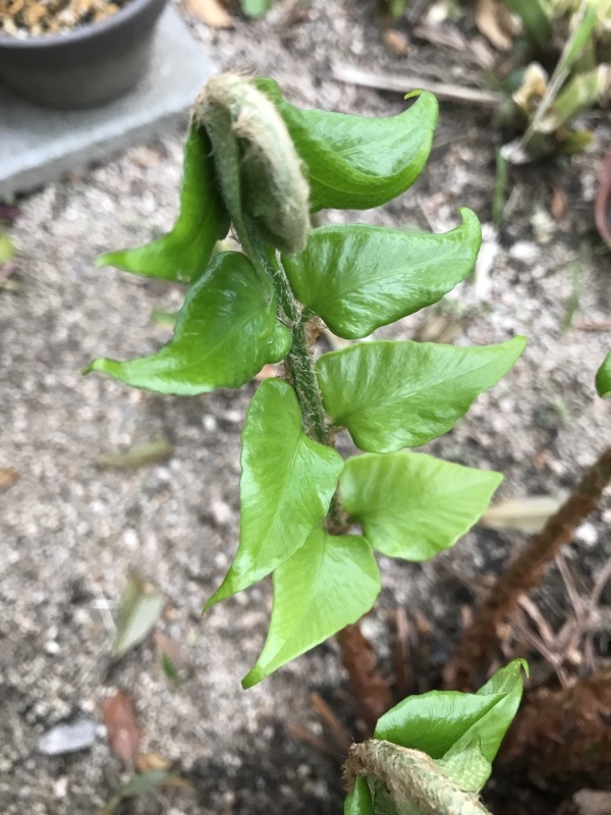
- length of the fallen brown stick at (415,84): 3.9 inches
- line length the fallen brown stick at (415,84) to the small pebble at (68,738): 16.2 inches
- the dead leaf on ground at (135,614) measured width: 0.7 inches
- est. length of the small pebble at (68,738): 1.1 inches
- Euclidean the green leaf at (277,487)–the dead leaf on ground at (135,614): 8.9 inches
